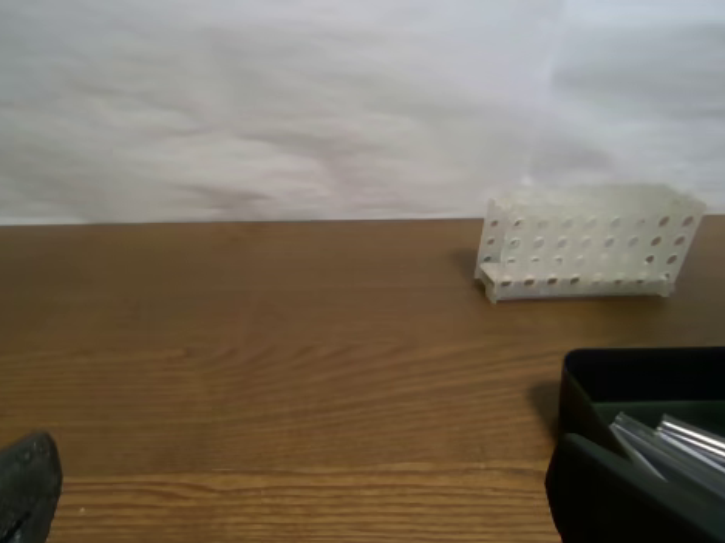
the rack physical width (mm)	103
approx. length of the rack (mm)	192
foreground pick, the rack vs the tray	tray
